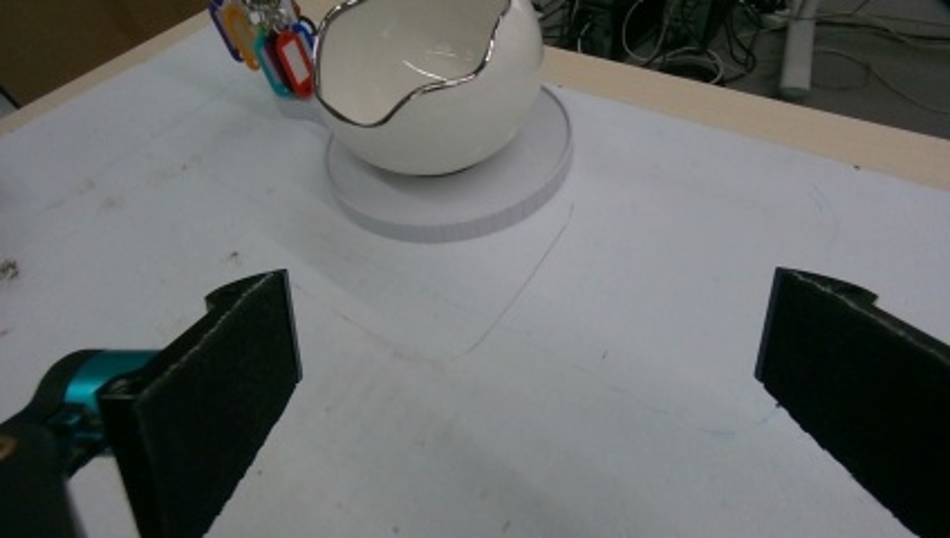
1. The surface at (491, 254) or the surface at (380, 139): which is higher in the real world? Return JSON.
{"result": "surface at (380, 139)"}
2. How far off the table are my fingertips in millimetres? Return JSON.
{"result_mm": 122}
